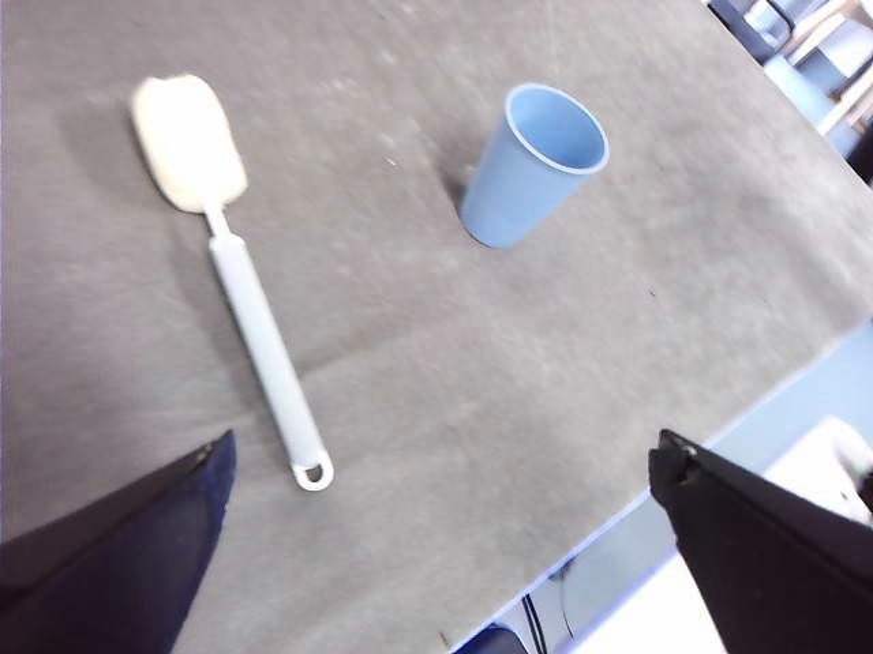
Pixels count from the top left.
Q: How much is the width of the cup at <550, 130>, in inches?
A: 2.7 inches, roughly.
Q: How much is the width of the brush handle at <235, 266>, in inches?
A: 0.7 inches, roughly.
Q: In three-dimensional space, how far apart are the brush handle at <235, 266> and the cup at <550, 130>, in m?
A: Around 0.246 metres, point to point.
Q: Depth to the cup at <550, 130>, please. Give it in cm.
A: That's 45.8 centimetres.
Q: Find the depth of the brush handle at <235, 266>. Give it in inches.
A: 14.6 inches from the camera.
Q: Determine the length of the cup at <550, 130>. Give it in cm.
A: Looks like 12.0 centimetres.
